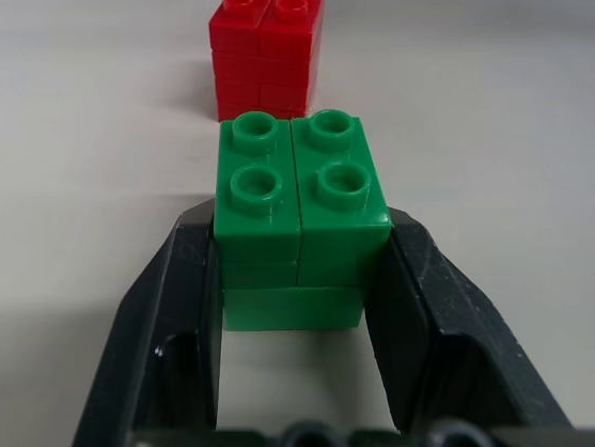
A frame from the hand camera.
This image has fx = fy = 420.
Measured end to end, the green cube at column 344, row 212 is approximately 0.036 metres.
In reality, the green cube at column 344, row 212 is 0.015 metres wide.
